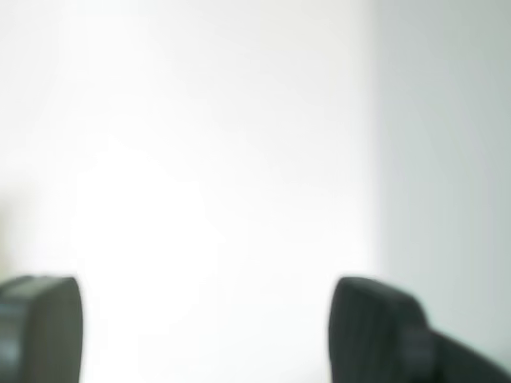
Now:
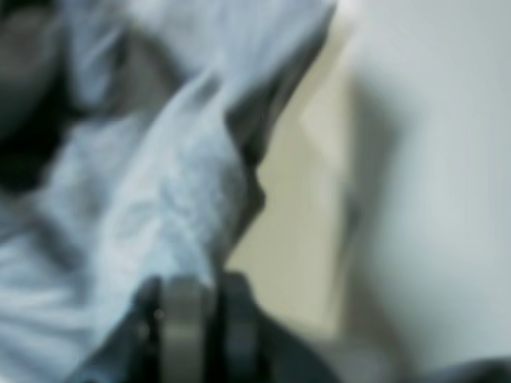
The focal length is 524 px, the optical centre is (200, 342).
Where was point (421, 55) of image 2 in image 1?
[436, 137]
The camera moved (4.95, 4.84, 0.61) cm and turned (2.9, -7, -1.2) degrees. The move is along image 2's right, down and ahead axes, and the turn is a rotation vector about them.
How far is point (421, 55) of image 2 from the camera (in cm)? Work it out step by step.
Match in image 1: (436, 137)
Lens distortion: small
Corrected for the turn = (436, 137) rotated by (-2.9, 7, 1.2) degrees = (517, 161)
Disparity in y = 161 - 55 = 106 px
Pixels from centre = 161 - 342 = -181 px
Depth = (focal length * move down - pixels from centre * move ahead) / disparity = (524 * 4.84 - (-181) * 0.61) / 106 = (2536.16 - (-110.41)) / 106 = 2646.57 / 106 = 25.0 cm
